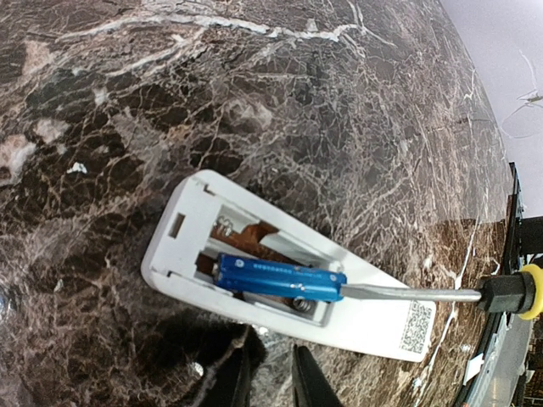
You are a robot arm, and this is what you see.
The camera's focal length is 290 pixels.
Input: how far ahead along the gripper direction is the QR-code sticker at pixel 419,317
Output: roughly 2.8 centimetres
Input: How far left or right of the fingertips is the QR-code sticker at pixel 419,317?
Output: right: 7.5 centimetres
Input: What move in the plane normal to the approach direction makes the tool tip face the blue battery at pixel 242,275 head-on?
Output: left: 0.9 centimetres, then up: 3.8 centimetres
